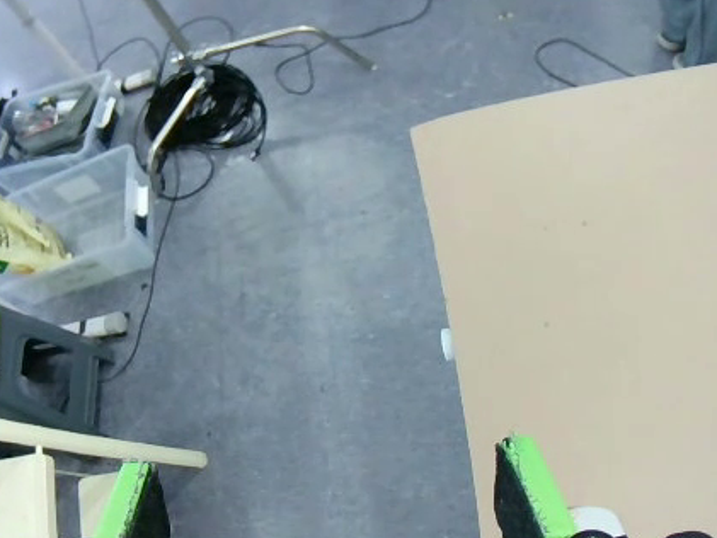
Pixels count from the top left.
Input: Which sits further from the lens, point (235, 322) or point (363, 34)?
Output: point (363, 34)
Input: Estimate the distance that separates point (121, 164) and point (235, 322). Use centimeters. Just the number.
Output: 63
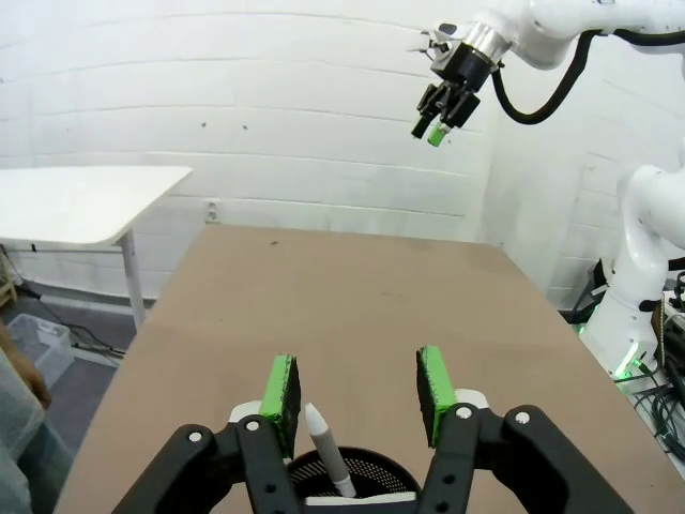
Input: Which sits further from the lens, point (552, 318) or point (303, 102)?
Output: point (303, 102)
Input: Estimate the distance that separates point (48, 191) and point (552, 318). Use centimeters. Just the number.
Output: 116
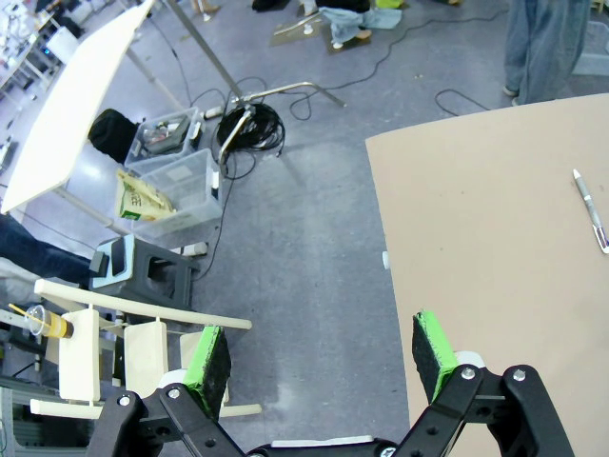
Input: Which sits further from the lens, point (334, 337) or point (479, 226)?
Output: point (334, 337)
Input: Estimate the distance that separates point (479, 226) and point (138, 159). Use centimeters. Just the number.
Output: 220
